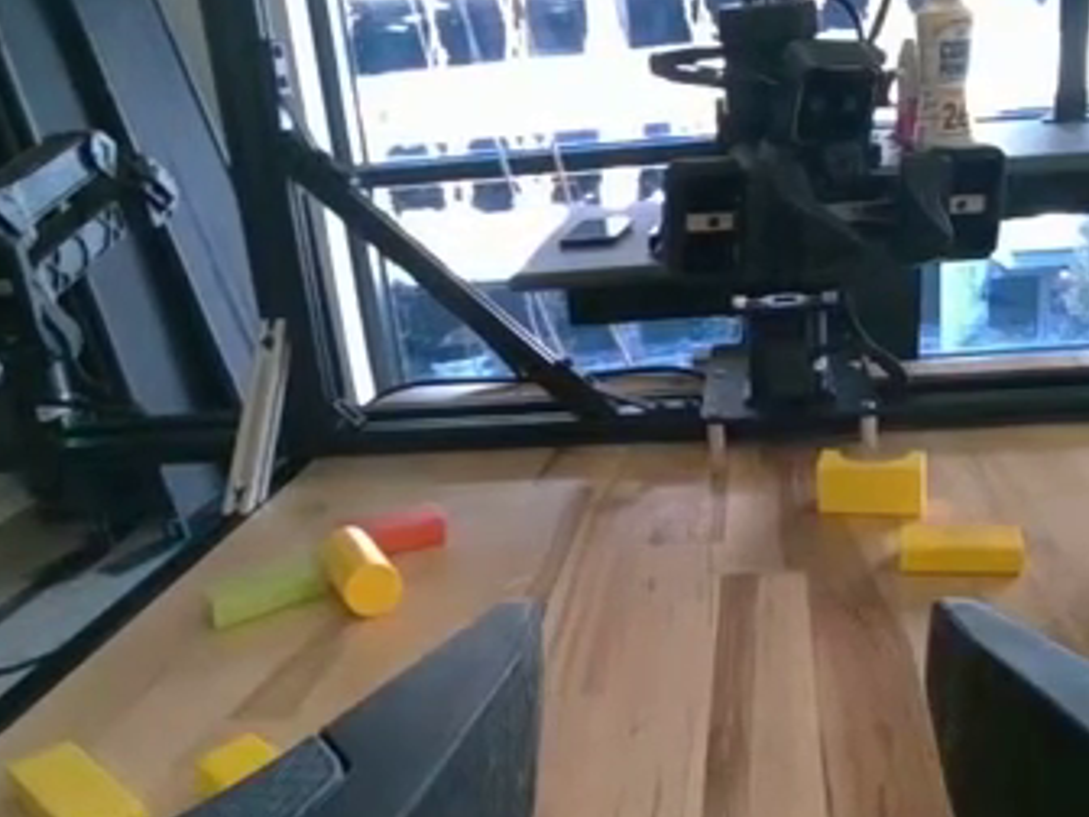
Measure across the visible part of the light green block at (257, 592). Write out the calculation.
Real size ≈ 5.7 cm
Edges: (212, 608), (320, 572)
Apparent size = √((320 − 212)² + (608 − 572)²) = 114 px
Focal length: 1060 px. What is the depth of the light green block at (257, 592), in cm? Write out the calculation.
Distance = focal length × real size / apparent size = 1060 × 5.7 / 114 = 53.0 cm
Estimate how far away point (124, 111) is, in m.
2.648
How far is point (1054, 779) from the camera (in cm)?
8.0
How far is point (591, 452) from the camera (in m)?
0.747
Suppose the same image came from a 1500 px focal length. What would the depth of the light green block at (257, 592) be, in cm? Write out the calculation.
Distance = focal length × real size / apparent size = 1500 × 5.7 / 114 = 75.0 cm
